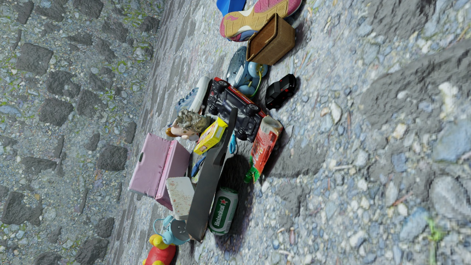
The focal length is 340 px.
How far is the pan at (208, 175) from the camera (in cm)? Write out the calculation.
Edge pixels: (232, 107), (196, 240)
True size ~ 30.7 cm
Apparent size = sqrt((232 - 196)**2 + (240 - 107)**2) = 138 px
Distance = focal length * true size / apparent size = 340 * 30.7 / 138 = 75.6 cm
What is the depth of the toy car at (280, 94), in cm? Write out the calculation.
Edge pixels: (265, 105), (295, 77)
True size ~ 8.3 cm
Apparent size = sqrt((295 - 265)**2 + (105 - 77)**2) = 41 px
Distance = focal length * true size / apparent size = 340 * 8.3 / 41 = 68.8 cm
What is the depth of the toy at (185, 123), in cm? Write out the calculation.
Edge pixels: (165, 132), (211, 118)
True size ~ 15.3 cm
Apparent size = sqrt((211 - 165)**2 + (132 - 118)**2) = 48 px
Distance = focal length * true size / apparent size = 340 * 15.3 / 48 = 108.4 cm
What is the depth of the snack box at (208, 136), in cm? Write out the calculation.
Edge pixels: (224, 121), (196, 153)
True size ~ 12.4 cm
Apparent size = sqrt((224 - 196)**2 + (153 - 121)**2) = 43 px
Distance = focal length * true size / apparent size = 340 * 12.4 / 43 = 98.0 cm
